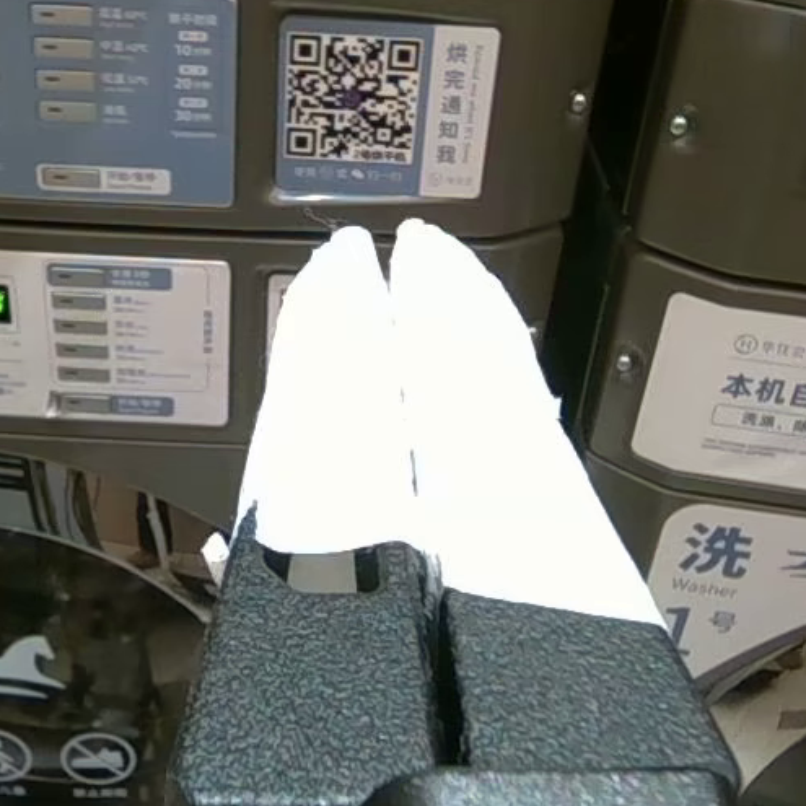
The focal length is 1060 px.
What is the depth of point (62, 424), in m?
0.59
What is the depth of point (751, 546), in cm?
58.8
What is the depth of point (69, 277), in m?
0.54
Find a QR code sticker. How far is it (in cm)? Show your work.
Location: (355, 75)
Edge pixels: (283, 92), (419, 102)
Size in pixels = sqrt((419 - 283)^2 + (102 - 92)^2) = 136 px
Physical size ≈ 6.4 cm
Distance = focal length * physical size / size in pixels = 1060 * 6.4 / 136 = 49.9 cm
